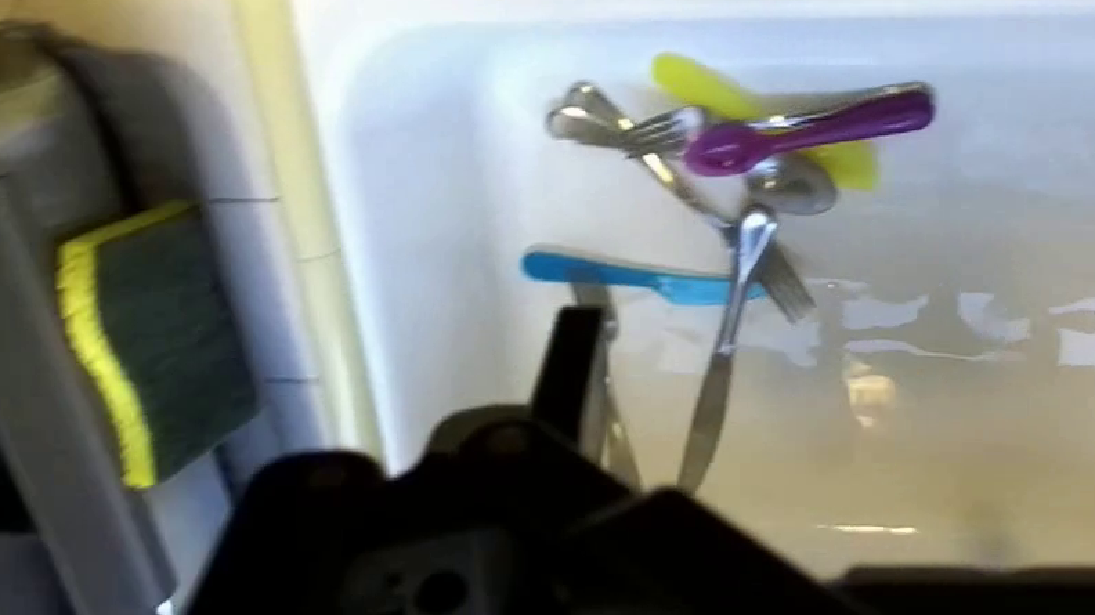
<question>What is the maximum extent of the yellow-green sponge? Tell me briefly.</question>
<answer>Estimated 121 millimetres.</answer>
<question>Teleop here, how wide is the yellow-green sponge so I can set the jaws? Tell me briefly.</question>
<answer>It measures about 78 millimetres.</answer>
<question>How much distance separates the camera from the sink? Tell me briefly.</question>
<answer>Approximately 637 millimetres.</answer>
<question>What's the length of the vector from the blue knife @ (631,274) to the purple spoon @ (813,131)? Tell me briefly.</question>
<answer>About 165 millimetres.</answer>
<question>What's the straight distance from the sink @ (1032,191) over to the fork @ (785,282)? Tell me briefly.</question>
<answer>About 168 millimetres, straight-line.</answer>
